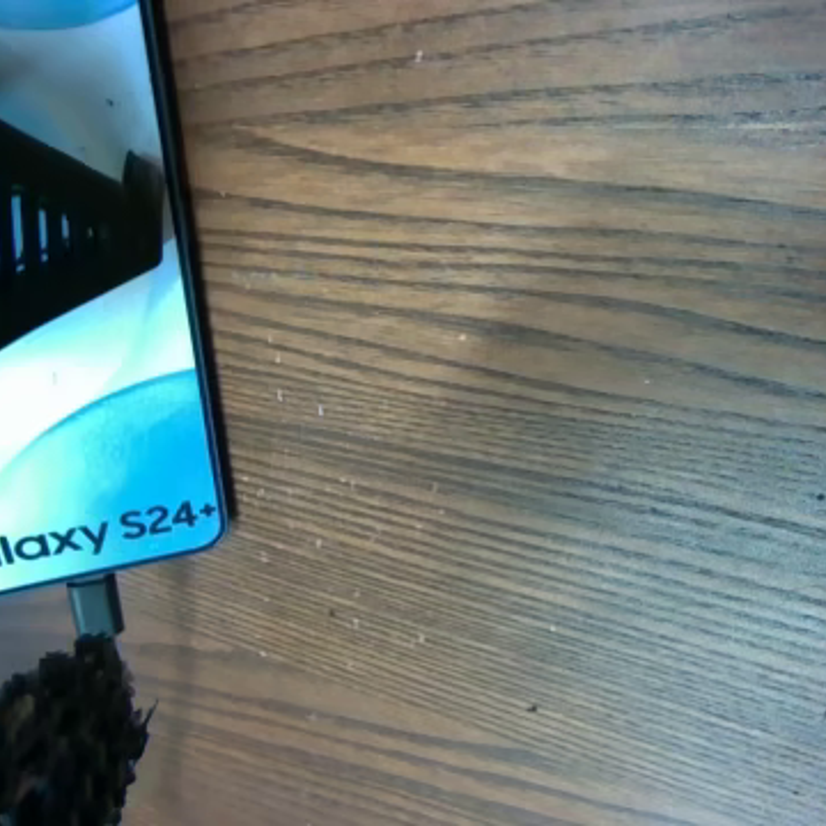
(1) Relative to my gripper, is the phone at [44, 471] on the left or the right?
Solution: left
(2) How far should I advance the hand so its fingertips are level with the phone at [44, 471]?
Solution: 105 mm
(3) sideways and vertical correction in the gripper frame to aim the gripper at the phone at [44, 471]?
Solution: 131 mm to the left, then 28 mm down
